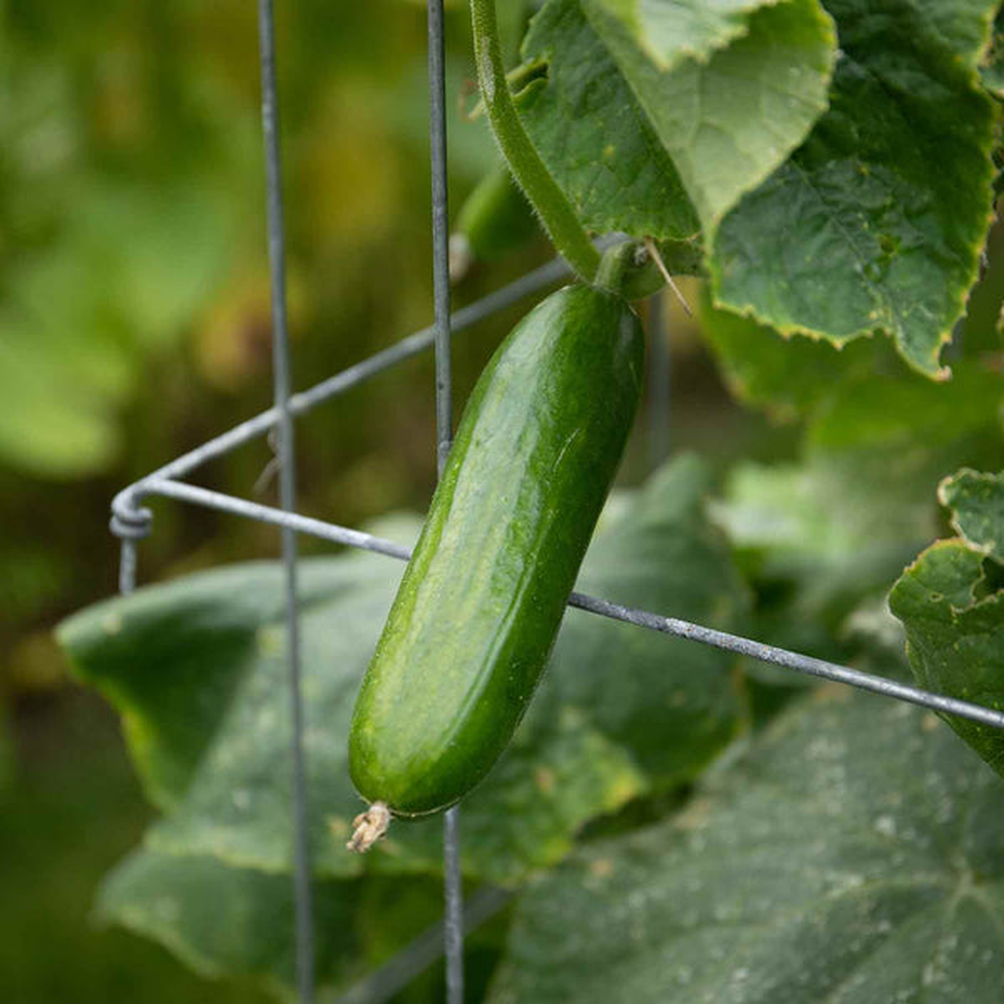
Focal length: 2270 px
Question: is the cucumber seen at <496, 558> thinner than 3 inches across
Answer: yes

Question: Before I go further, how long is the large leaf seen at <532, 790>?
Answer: 6.8 inches

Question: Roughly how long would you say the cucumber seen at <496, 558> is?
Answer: 5.0 inches

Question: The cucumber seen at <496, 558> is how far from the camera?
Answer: 18.7 inches

